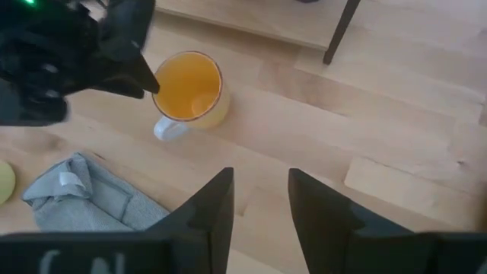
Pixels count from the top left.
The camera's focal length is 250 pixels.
Prompt: Measure the sideways offset of the yellow-green mug at pixel (192, 99) from the jaws.
A) right by 9.0 centimetres
B) left by 9.0 centimetres
Response: B

Prompt: how far sideways is the handle at pixel (170, 129) from the tool tip
A) left by 10.4 centimetres
B) right by 10.4 centimetres
Response: A

Prompt: How much farther forward along the gripper's axis is the handle at pixel (170, 129) than the fingertips?
A) 37.9 centimetres
B) 5.9 centimetres
C) 10.9 centimetres
D) 20.3 centimetres
Response: D

